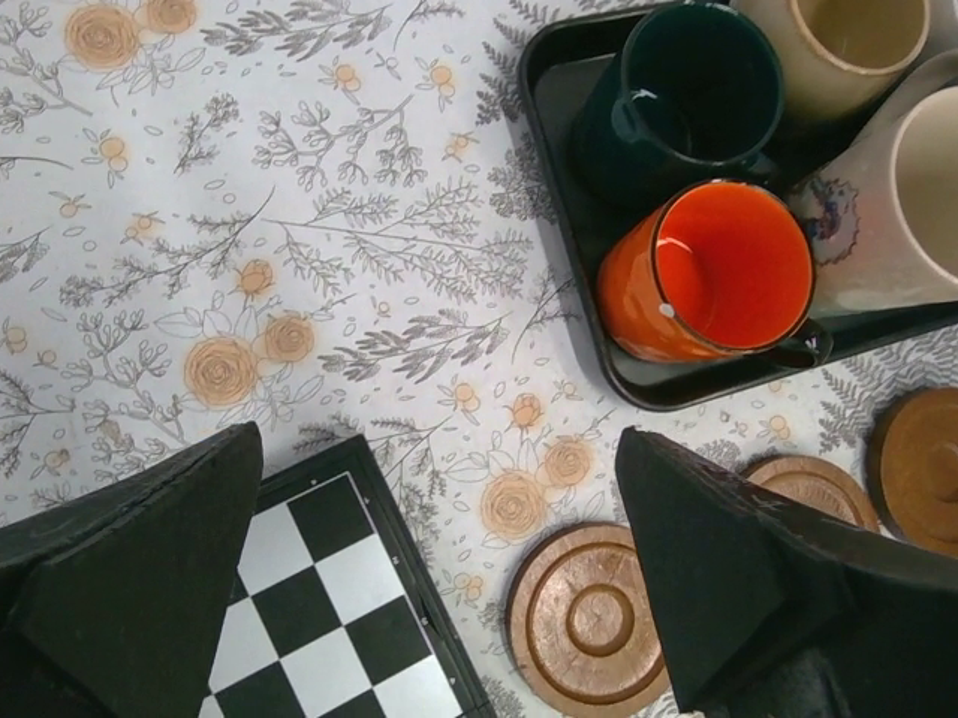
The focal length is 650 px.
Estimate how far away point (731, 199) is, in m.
0.33
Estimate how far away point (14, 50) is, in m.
0.35
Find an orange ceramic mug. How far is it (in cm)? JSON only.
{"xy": [708, 272], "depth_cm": 39.0}
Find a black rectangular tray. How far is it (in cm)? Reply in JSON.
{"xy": [571, 48], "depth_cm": 39.7}
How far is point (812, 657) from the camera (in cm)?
7.7
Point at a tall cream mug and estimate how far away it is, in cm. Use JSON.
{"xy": [933, 213], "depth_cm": 32.0}
